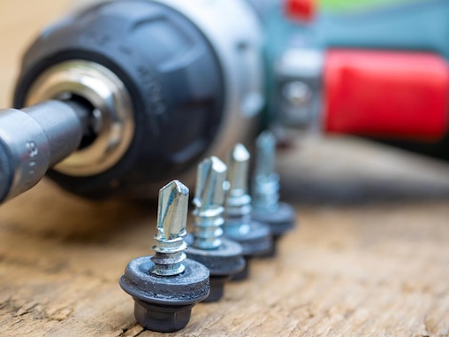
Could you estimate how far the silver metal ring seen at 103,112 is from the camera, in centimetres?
20 centimetres
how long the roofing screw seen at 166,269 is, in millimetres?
24 millimetres
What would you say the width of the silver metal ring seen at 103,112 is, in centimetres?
2 centimetres
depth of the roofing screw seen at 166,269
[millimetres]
176 millimetres
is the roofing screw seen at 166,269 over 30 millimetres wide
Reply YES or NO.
NO
